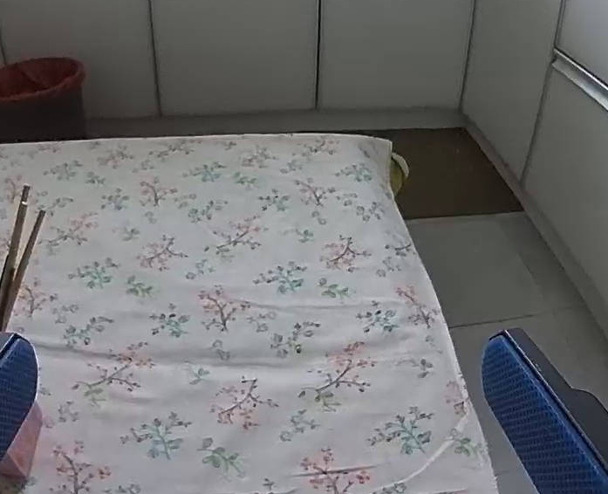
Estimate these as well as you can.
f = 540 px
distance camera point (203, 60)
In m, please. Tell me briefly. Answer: 1.217 m.
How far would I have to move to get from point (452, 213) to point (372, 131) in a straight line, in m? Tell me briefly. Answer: Roughly 0.363 m.
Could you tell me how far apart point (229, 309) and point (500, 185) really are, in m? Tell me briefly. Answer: They're about 0.953 m apart.
